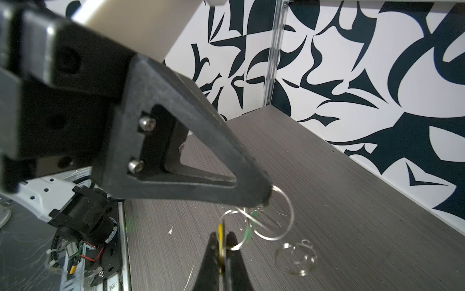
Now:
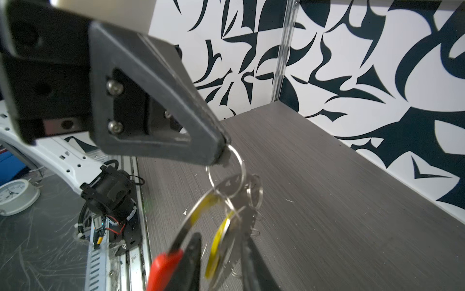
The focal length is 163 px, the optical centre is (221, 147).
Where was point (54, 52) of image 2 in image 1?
moved
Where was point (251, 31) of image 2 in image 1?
[240, 34]
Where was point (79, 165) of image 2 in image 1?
[46, 189]
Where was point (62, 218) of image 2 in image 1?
[34, 243]
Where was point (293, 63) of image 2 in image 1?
[284, 66]
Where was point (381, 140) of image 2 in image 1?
[375, 145]
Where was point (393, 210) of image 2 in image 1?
[390, 221]
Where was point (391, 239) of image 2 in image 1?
[389, 254]
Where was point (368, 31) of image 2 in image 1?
[358, 34]
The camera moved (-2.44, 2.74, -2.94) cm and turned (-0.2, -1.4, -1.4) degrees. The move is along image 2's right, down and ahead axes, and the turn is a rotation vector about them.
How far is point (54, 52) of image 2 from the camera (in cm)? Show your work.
Match in image 1: it moved, so can't triangulate
Depth ≈ 7.1 cm
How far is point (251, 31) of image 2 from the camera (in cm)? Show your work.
Match in image 1: (240, 34)
Lens distortion: small, but non-square pixels can throw off triangulation
Depth ≈ 64.6 cm
